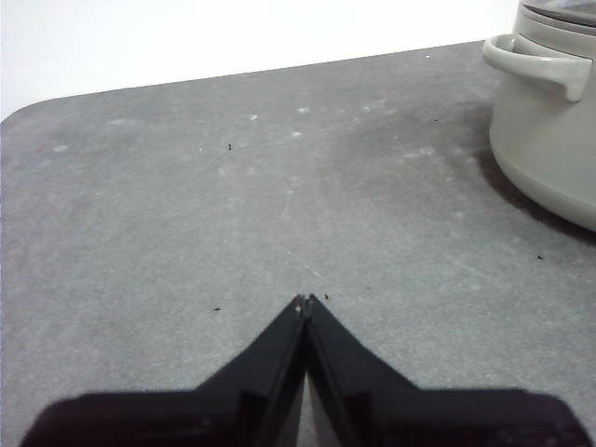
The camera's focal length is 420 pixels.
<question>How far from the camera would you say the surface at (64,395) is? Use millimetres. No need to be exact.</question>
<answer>235</answer>
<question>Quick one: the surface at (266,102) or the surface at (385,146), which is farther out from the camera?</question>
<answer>surface at (266,102)</answer>
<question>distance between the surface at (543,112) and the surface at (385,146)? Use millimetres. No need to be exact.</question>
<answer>179</answer>
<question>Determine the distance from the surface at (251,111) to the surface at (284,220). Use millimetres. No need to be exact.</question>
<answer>259</answer>
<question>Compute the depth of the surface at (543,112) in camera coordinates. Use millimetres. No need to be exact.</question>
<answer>275</answer>
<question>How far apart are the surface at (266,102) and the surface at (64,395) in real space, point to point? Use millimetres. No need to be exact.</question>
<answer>436</answer>
